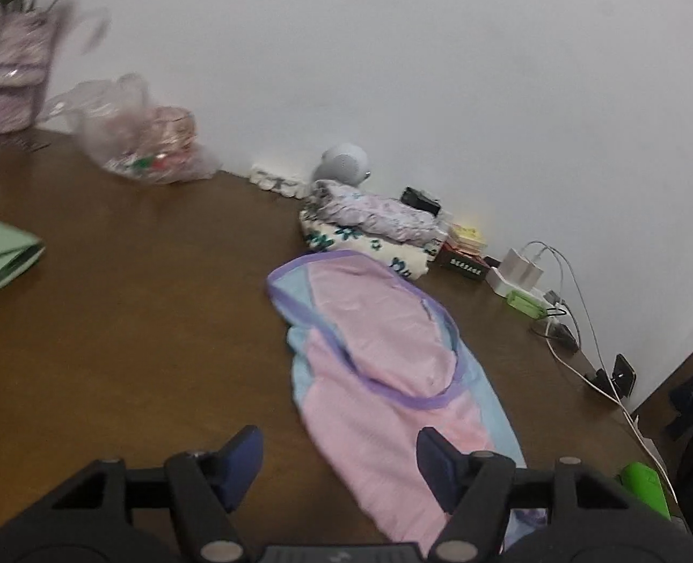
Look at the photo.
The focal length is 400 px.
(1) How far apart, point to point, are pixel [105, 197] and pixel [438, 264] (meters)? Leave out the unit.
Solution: 0.532
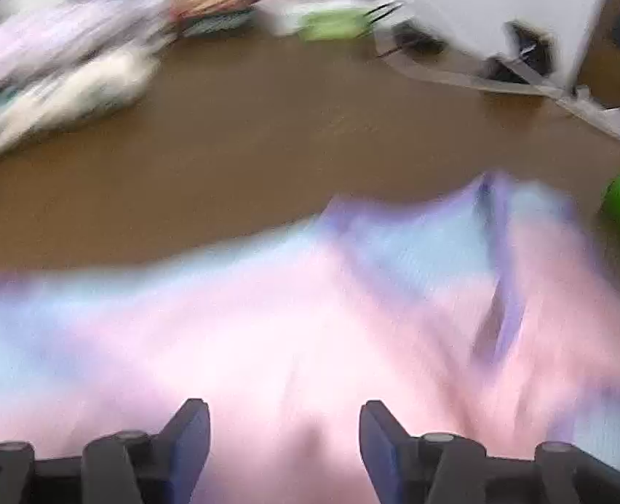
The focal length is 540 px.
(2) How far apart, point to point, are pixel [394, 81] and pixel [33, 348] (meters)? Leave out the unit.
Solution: 0.434
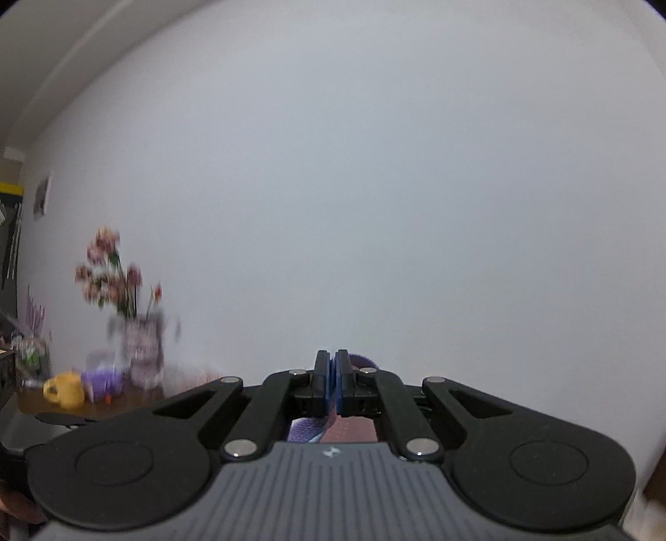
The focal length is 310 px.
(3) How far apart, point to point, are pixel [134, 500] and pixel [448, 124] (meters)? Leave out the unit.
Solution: 0.810
